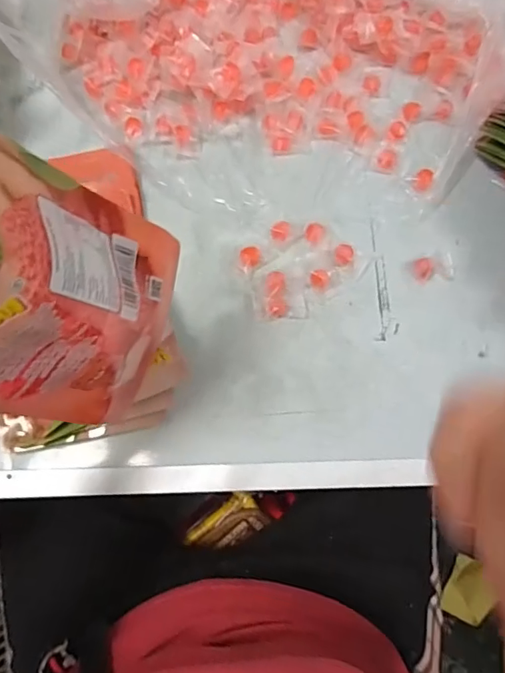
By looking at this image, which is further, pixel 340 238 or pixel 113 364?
pixel 340 238

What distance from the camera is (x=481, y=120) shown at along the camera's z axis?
514 millimetres

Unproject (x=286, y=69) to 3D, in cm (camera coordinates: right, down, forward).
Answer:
(4.0, -30.9, 55.7)

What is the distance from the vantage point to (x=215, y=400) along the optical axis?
46.8cm

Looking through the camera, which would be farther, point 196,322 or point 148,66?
point 148,66

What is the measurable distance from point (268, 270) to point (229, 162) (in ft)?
0.476

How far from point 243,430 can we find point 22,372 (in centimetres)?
24.1

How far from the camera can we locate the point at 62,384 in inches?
11.61

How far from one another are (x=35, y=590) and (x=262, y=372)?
1.106 ft

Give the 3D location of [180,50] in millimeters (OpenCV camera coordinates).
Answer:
(-83, -328, 552)

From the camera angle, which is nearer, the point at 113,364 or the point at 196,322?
the point at 113,364

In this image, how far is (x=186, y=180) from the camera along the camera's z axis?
0.545m

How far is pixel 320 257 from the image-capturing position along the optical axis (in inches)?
19.91

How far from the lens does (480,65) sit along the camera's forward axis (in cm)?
51.5

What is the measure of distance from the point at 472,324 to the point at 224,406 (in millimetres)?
274

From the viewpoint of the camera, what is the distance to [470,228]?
51.8 cm

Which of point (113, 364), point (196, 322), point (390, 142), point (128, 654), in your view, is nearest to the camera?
point (113, 364)

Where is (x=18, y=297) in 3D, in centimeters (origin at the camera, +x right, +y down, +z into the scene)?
(-10.4, -1.7, 21.5)

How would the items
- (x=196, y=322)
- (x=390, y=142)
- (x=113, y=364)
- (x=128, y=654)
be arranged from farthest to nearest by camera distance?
(x=390, y=142), (x=196, y=322), (x=128, y=654), (x=113, y=364)

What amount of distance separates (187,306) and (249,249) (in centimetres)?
8.9

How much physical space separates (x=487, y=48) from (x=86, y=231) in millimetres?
485

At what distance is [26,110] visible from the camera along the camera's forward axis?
22.87 inches

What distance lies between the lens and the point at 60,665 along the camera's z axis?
1.444ft
